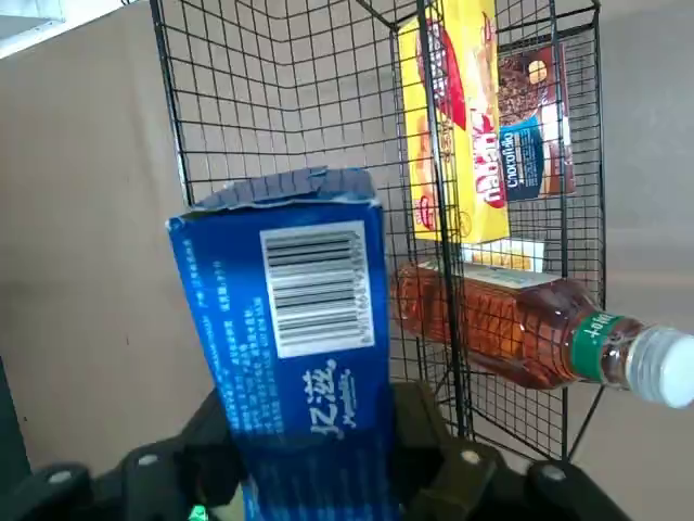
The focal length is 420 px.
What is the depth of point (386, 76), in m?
0.565
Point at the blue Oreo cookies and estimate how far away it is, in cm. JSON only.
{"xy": [290, 338], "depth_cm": 9.6}
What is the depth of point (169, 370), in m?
0.901
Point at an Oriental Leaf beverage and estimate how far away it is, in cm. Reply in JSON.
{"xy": [531, 325], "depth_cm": 26.9}
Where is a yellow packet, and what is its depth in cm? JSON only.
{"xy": [451, 130], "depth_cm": 34.3}
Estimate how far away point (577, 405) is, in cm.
54.8
